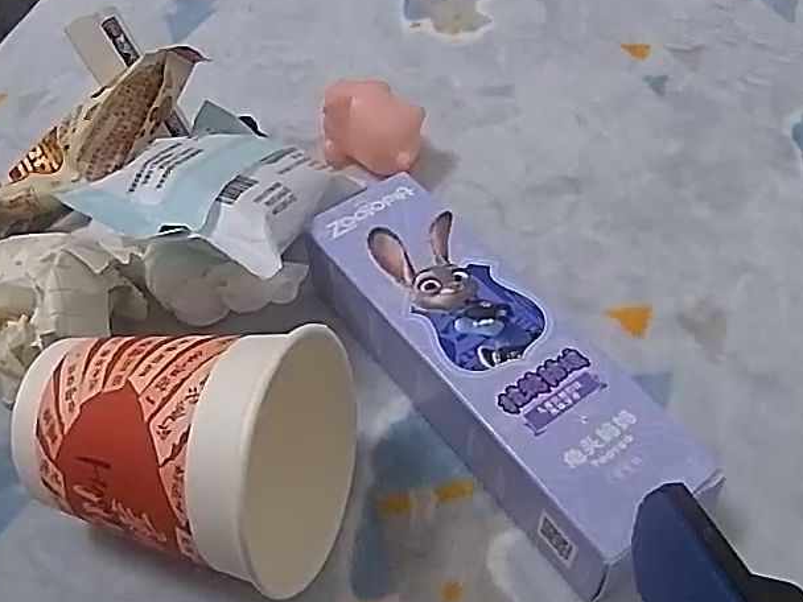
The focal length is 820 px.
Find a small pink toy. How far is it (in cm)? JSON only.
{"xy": [371, 123], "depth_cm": 31.8}
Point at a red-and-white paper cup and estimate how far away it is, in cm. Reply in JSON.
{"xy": [186, 446], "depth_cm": 18.7}
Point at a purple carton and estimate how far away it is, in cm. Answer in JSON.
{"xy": [503, 367], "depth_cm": 22.7}
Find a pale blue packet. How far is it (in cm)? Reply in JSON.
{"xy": [200, 196], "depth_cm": 25.1}
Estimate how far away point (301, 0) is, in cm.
44.3
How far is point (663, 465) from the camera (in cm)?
19.7
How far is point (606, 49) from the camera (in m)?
0.376
